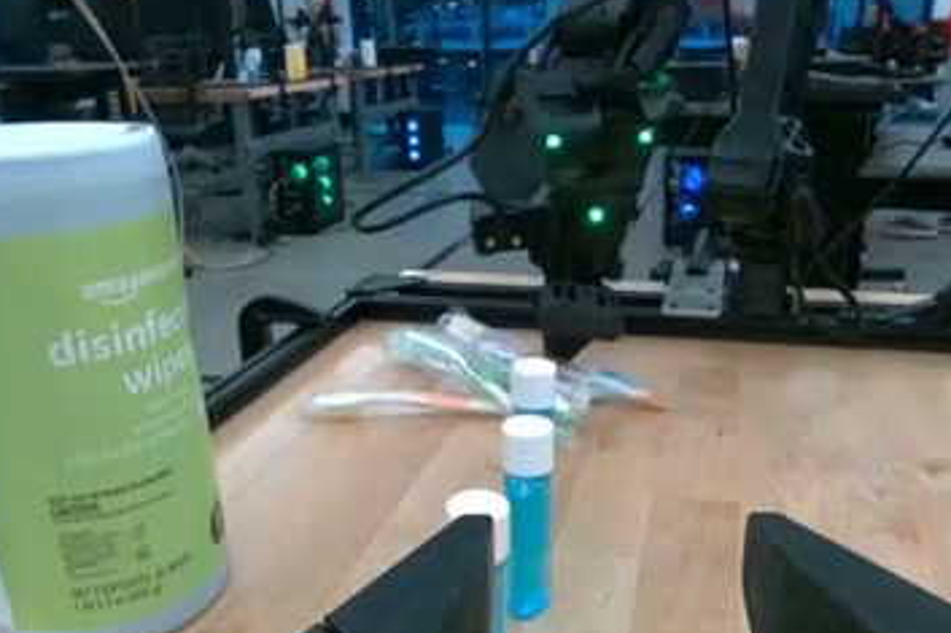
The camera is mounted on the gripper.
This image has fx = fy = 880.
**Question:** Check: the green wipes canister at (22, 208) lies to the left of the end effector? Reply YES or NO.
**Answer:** YES

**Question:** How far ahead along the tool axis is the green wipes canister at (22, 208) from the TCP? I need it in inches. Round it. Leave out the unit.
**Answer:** 9

